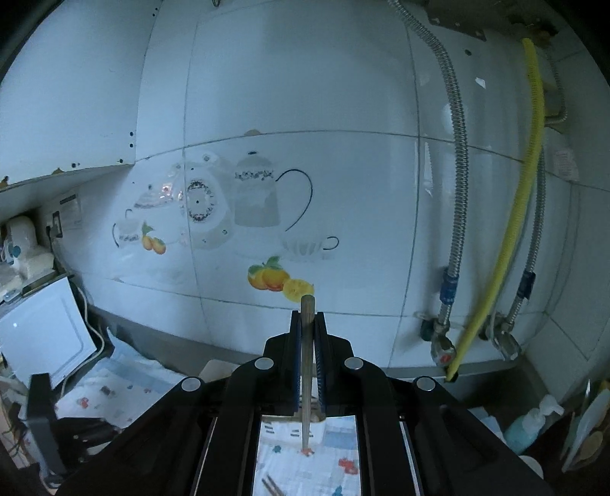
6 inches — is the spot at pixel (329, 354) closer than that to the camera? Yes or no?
yes

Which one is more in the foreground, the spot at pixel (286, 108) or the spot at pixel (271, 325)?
It looks like the spot at pixel (286, 108) is nearer.

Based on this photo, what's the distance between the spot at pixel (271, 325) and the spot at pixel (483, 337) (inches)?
Close to 14.4 inches.

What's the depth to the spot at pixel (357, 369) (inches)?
I'd say 3.0 inches.

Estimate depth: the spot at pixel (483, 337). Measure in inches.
Roughly 11.6 inches from the viewpoint.

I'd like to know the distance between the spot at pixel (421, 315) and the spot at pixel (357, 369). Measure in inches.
approx 11.3 inches

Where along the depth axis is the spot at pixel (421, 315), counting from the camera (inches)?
Maybe 12.3 inches.

